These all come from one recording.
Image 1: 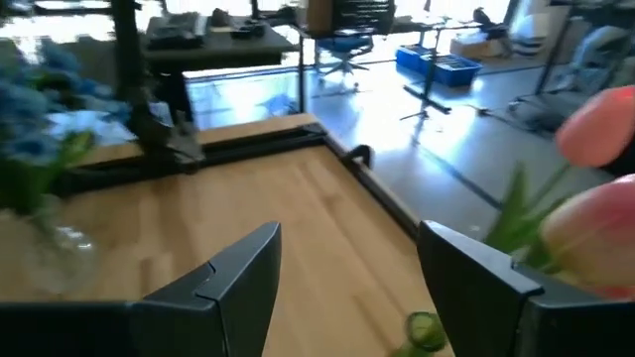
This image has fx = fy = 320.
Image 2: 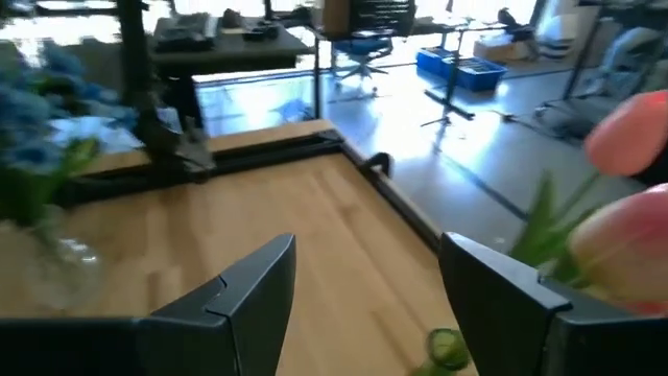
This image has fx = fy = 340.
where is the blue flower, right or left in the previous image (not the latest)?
Left.
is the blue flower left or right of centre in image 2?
Left.
